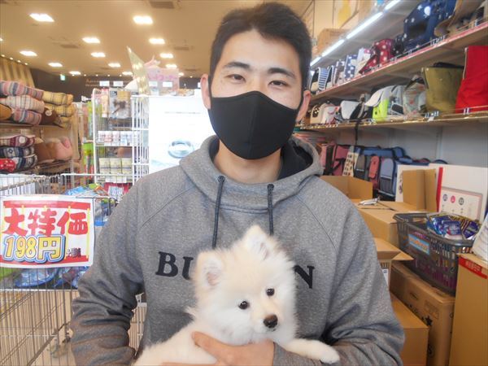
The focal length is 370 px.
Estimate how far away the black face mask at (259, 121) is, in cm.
56.3
